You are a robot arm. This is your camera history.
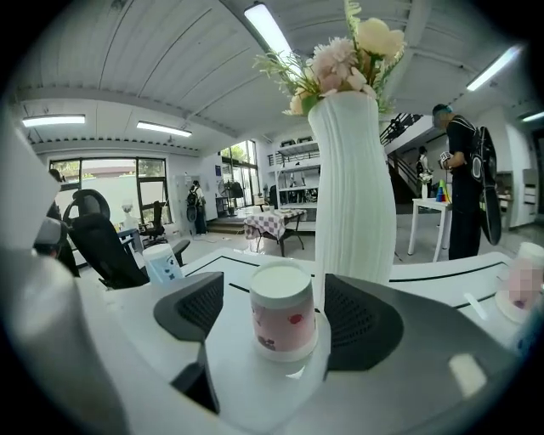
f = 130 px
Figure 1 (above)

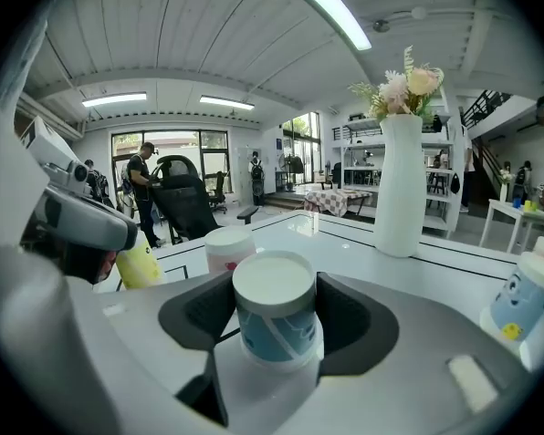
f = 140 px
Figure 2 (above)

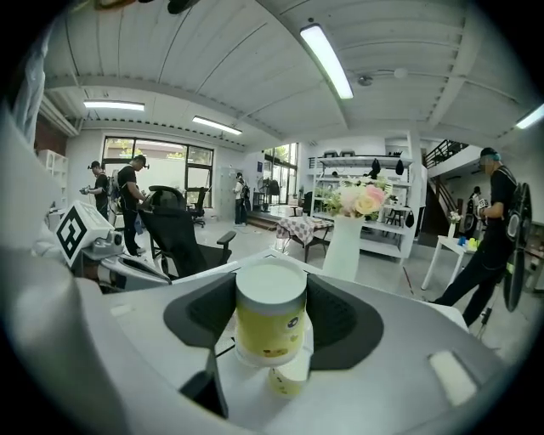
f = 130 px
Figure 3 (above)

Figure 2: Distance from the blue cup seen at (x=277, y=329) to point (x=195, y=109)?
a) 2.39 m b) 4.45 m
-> b
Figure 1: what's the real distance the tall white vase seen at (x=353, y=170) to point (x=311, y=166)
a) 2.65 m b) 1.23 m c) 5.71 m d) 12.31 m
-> a
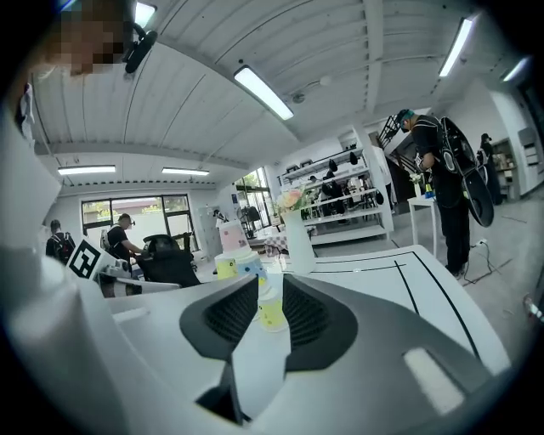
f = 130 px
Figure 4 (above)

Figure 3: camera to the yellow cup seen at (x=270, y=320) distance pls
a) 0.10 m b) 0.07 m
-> b
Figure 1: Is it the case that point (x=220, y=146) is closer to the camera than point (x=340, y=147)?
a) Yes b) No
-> b
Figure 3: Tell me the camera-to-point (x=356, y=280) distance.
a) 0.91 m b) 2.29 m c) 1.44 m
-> c
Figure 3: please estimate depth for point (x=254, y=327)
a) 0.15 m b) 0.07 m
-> b
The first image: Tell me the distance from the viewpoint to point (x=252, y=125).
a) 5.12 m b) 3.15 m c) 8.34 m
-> b
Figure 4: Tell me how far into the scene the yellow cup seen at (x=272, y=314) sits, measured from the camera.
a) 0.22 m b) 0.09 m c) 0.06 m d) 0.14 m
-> a
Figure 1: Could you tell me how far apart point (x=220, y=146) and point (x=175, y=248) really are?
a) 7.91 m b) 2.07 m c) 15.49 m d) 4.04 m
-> d
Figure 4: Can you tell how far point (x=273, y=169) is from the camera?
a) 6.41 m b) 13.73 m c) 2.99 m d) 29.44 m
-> a
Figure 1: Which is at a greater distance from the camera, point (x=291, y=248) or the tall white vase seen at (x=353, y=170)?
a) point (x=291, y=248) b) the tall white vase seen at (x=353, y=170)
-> a
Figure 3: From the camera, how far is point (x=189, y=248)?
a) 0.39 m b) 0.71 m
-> b
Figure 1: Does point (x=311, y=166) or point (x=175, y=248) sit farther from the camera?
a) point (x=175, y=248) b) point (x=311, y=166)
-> b
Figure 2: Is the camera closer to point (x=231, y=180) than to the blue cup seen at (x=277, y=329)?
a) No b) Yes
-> a
